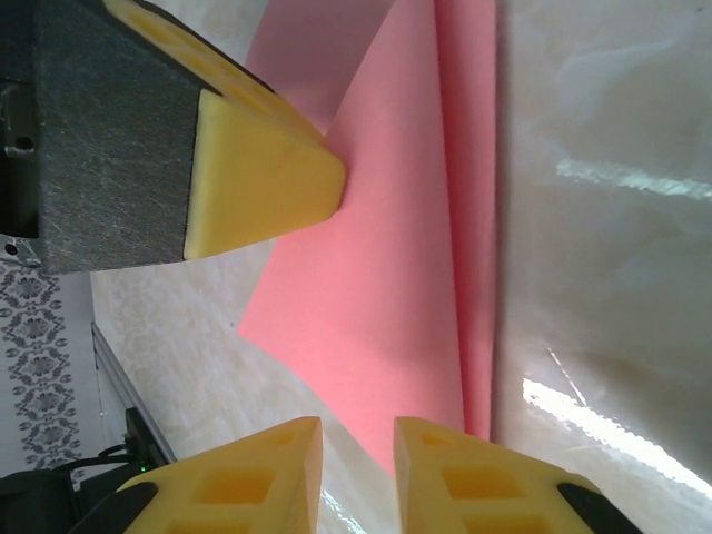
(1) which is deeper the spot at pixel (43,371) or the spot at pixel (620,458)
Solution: That would be the spot at pixel (43,371).
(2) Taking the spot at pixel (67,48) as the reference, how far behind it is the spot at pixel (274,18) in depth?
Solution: by 113 millimeters
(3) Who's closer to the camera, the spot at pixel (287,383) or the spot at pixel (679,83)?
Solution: The spot at pixel (679,83), it seems.
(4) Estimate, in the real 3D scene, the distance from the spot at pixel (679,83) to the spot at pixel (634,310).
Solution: That's roughly 45 millimeters.
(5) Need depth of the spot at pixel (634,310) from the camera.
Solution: 92 millimeters or so.
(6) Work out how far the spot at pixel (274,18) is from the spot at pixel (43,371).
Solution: Looks like 623 millimeters.
